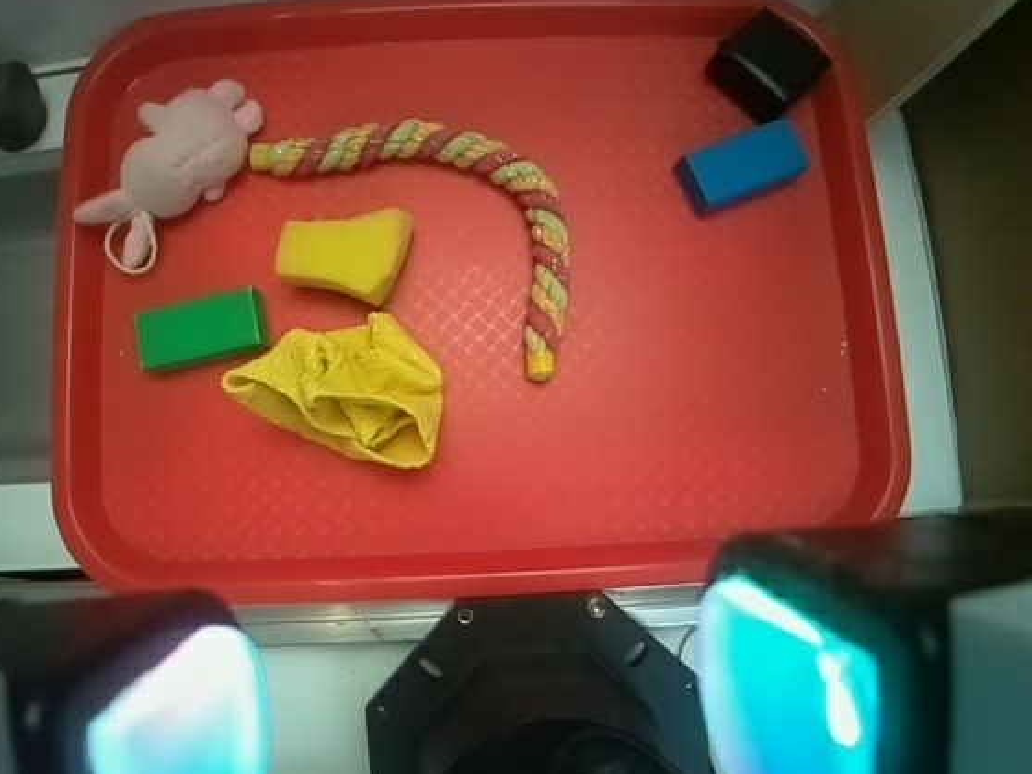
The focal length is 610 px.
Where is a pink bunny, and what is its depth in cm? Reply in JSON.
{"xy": [181, 147], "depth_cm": 27.0}
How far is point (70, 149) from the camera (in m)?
0.288
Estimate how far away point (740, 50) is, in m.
0.294
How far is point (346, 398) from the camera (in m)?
0.235
